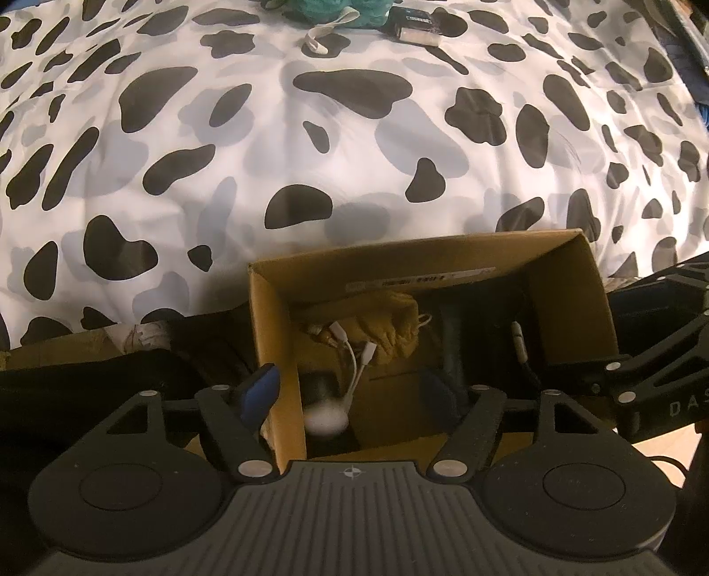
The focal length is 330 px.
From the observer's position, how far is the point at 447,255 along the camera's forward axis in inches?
9.02

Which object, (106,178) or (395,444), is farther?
(395,444)

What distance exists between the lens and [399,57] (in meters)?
0.276

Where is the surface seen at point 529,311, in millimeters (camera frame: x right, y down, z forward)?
(172, 15, 288)

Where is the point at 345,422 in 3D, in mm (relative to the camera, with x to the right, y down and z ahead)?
(-6, 124, 305)

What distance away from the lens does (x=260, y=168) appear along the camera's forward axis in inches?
8.90

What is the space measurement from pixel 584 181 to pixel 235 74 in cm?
36.8

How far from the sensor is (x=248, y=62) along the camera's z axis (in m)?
0.251

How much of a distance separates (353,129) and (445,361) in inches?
9.51

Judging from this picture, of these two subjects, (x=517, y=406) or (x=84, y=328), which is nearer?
(x=517, y=406)

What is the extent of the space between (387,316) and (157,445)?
270mm

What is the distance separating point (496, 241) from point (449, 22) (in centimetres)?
33.1

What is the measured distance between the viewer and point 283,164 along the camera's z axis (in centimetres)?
22.9

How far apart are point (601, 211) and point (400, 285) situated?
0.851ft

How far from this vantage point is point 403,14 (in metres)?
0.271

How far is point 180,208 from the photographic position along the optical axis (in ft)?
0.721

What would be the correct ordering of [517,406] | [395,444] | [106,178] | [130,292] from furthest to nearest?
[395,444] → [130,292] → [106,178] → [517,406]

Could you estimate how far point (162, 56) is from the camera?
23.5 centimetres

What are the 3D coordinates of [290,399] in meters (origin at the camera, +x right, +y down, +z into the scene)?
(-0.045, 0.076, 0.230)

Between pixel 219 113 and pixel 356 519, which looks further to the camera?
pixel 219 113

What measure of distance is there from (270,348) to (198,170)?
0.144 m

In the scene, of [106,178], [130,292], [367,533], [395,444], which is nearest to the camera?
[367,533]

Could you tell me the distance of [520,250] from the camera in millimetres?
242
